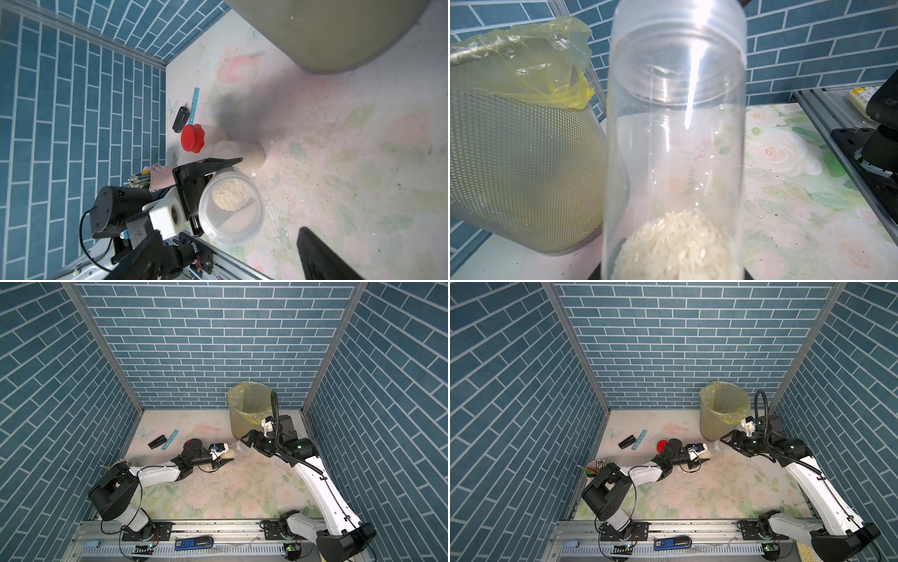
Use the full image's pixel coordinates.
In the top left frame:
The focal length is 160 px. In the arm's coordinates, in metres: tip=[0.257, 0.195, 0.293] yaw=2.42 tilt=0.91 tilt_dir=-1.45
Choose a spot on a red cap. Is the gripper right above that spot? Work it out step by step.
Red cap: at (192, 138)
Spot straight below the gripper: (260, 219)
Error right in the picture ≈ -0.266 m
Error up in the picture ≈ 0.094 m
Picture right, in the arm's axes = (cos(yaw), sin(yaw)) = (cos(2.42), sin(2.42)) = (-0.751, 0.661)
Picture up, in the arm's axes = (-sin(yaw), cos(yaw)) = (-0.661, -0.751)
Move = error right · picture right + error up · picture up = -0.266 · (-0.751, 0.661) + 0.094 · (-0.661, -0.751) = (0.138, -0.246) m
New position = tip + move = (0.257, 0.195) + (0.138, -0.246) = (0.395, -0.051) m
Length of the move = √(0.138² + (-0.246)²) = 0.282 m
Lined up (within 0.02 m)? 0.282 ≥ 0.02, so no
